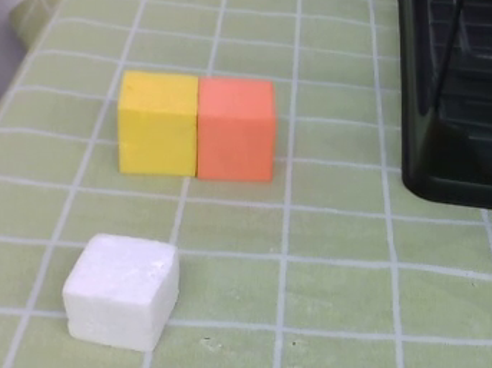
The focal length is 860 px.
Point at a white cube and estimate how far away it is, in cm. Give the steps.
Pixel: (121, 289)
Edge pixels: (65, 283), (176, 300)
Size in pixels = √((176 - 65)² + (300 - 283)²) = 112 px
Physical size ≈ 4.5 cm
Depth = focal length × physical size / size in pixels = 860 × 4.5 / 112 = 34.6 cm
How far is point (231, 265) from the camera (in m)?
0.39
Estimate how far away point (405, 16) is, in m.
0.60
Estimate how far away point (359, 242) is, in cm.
41.9
